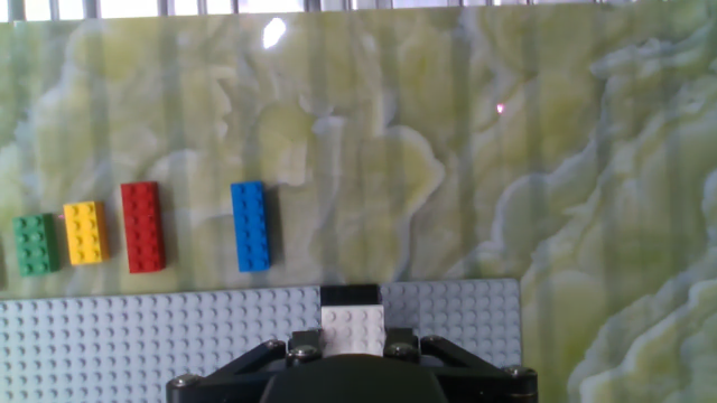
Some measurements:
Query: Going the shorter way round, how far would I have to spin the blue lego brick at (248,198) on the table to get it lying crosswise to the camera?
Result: 84 degrees
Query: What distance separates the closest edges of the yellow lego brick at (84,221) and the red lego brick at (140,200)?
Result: 1 centimetre
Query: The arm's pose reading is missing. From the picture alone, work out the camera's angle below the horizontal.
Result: 87 degrees
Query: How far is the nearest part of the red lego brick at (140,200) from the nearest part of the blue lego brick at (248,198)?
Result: 4 centimetres
